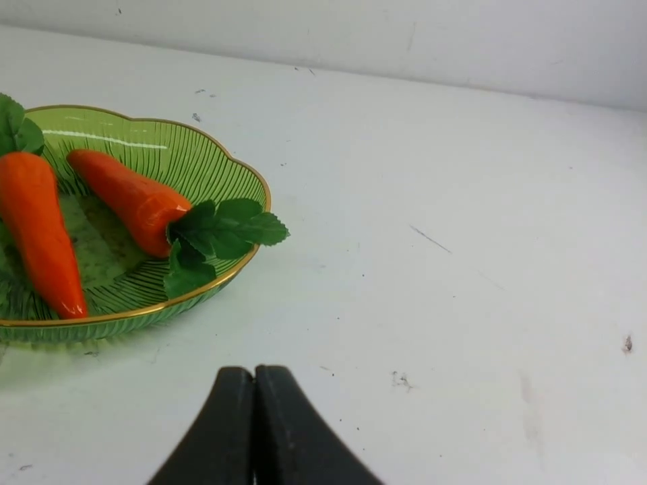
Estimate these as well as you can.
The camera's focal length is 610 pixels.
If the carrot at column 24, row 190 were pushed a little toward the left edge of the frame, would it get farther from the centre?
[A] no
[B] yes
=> B
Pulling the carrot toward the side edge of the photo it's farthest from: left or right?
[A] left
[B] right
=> B
